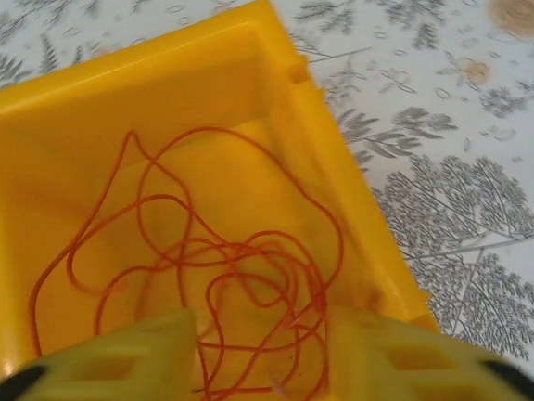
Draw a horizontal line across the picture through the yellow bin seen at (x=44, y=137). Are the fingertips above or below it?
Below.
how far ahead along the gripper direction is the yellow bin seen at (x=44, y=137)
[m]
Roughly 0.064 m.
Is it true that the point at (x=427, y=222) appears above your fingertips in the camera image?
Yes.
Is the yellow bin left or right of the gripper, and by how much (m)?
Left 0.083 m.
